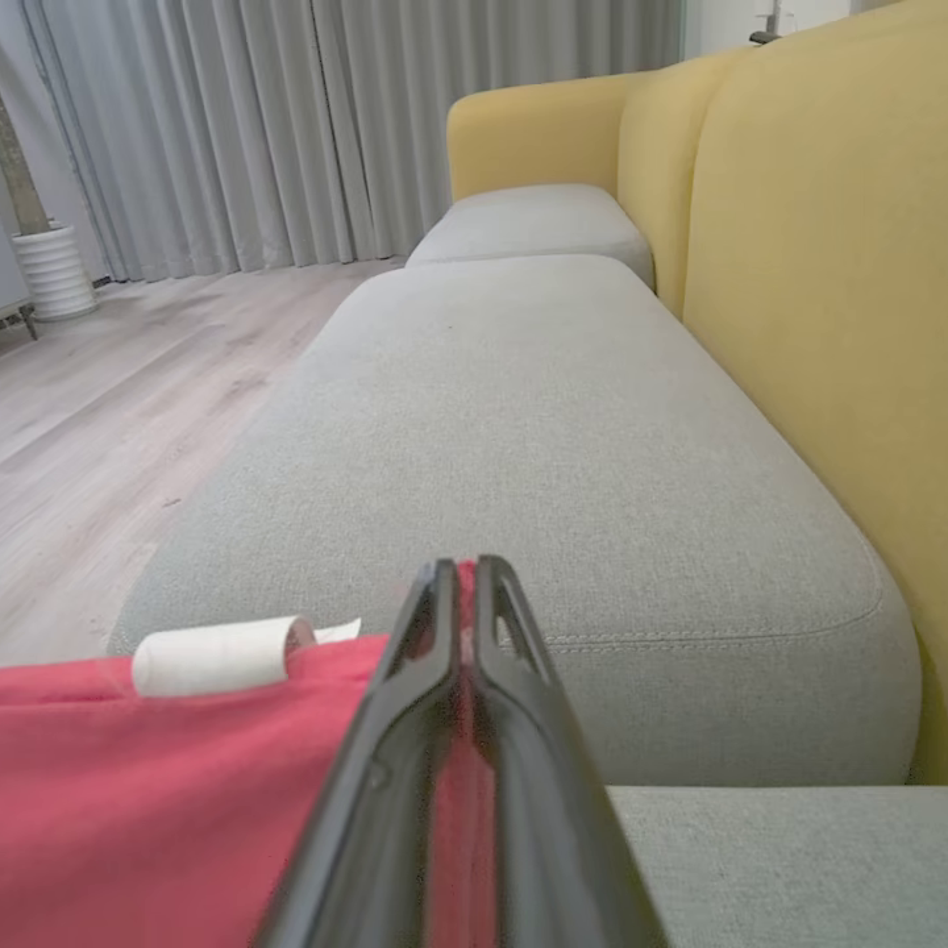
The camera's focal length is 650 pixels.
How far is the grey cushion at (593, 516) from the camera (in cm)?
55.9
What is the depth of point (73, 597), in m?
1.066
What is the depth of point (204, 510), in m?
0.538
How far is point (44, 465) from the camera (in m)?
1.537
